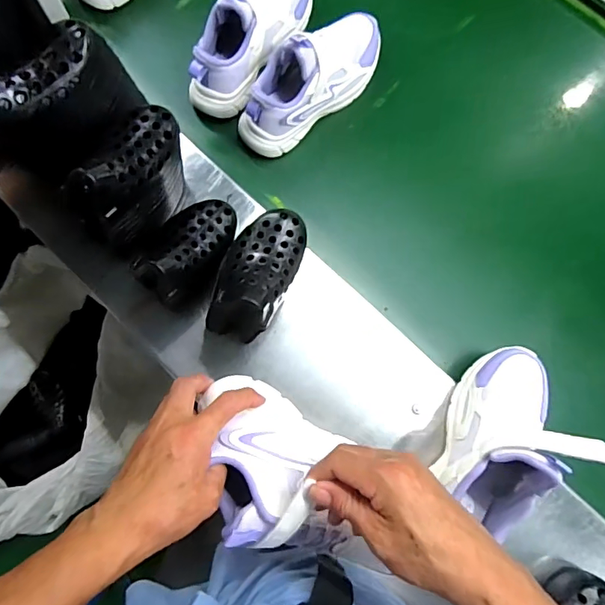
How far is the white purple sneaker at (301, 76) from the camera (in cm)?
61.6
